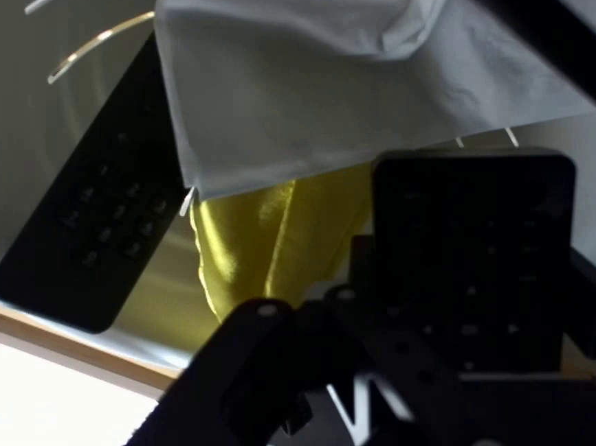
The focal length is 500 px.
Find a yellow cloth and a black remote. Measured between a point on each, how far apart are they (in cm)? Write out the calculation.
Yellow cloth: pixel (274, 232), depth ≈ 20.2 cm
Black remote: pixel (73, 263), depth ≈ 17.8 cm
Gap in the image plane ≈ 6.7 cm
Depth gap = 20.2 − 17.8 = 2.4 cm
Straight-line distance = √(gap in the image plane² + depth gap²) = √(6.7² + 2.4²) = 7.1 cm
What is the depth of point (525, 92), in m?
0.178
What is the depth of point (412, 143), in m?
0.198
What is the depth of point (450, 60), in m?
0.179
